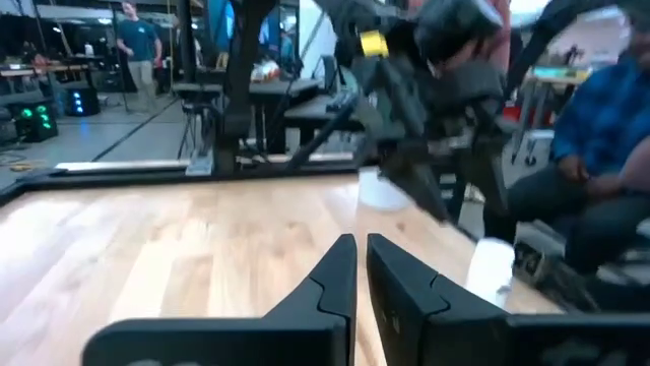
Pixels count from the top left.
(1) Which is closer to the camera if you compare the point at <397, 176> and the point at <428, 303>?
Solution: The point at <428, 303>.
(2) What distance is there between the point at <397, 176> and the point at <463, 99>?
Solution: 92 mm.
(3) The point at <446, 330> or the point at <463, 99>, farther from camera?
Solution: The point at <463, 99>.
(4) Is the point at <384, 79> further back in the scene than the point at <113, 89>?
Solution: No.
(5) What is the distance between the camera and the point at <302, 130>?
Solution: 1271 mm.
